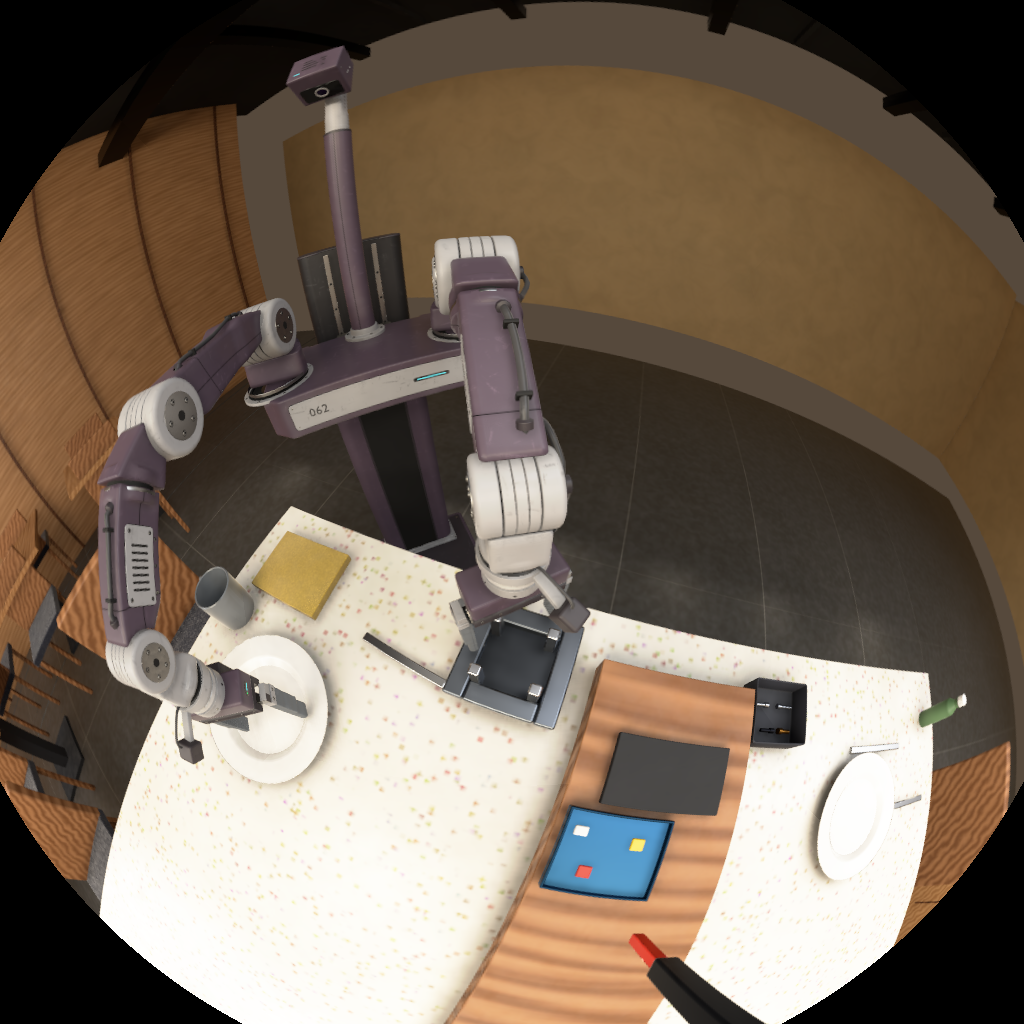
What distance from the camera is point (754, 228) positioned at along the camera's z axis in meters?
2.362

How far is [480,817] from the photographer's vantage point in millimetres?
343

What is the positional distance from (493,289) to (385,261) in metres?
0.542

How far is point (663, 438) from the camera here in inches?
86.24

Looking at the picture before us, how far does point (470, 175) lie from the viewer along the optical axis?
2.957 meters

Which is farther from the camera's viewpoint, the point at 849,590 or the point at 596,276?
the point at 596,276

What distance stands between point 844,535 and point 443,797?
2734mm

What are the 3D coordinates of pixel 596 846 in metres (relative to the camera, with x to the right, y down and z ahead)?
(0.101, 0.402, 0.272)

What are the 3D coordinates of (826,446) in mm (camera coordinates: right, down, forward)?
(2985, -622, 2316)

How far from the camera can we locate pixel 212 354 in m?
0.293

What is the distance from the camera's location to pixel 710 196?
2316 mm

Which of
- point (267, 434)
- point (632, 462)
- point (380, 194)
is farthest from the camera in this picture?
point (380, 194)

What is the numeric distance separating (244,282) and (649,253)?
4.738 m

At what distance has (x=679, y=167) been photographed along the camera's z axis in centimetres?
218.9

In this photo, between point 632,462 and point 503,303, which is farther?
point 632,462

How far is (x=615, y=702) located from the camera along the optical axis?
1.337 feet

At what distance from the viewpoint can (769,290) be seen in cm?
282.7

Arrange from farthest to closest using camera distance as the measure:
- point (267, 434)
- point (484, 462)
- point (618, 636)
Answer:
1. point (267, 434)
2. point (618, 636)
3. point (484, 462)

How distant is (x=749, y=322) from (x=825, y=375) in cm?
141.1

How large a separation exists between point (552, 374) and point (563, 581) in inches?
105.15

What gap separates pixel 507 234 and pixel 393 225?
180.6cm

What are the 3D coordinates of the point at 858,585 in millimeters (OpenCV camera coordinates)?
(2178, 462, 1381)
